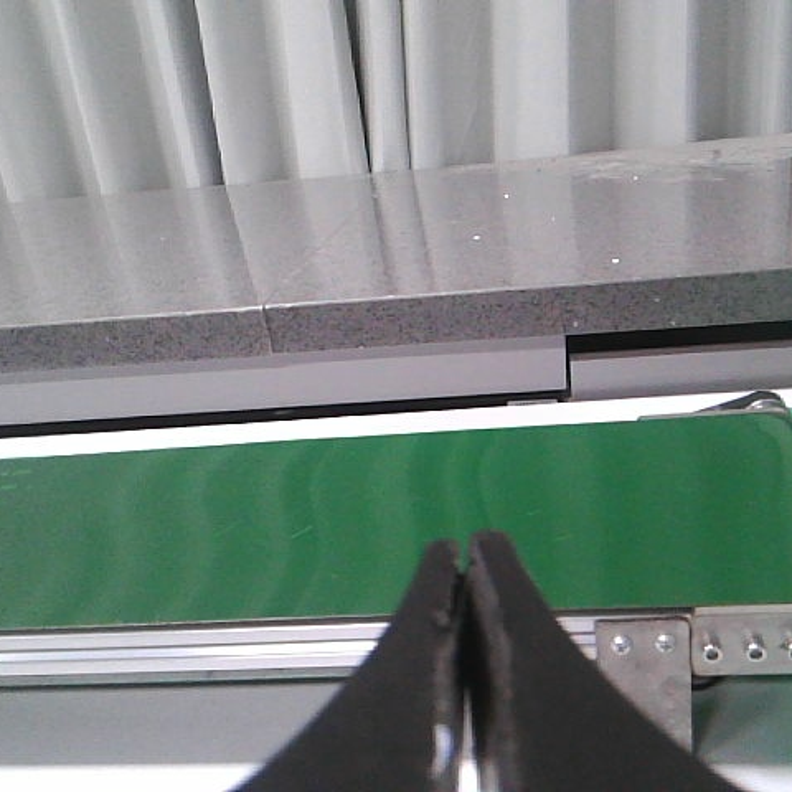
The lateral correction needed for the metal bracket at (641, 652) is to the right.
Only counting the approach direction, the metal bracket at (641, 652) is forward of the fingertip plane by 14.6 centimetres.
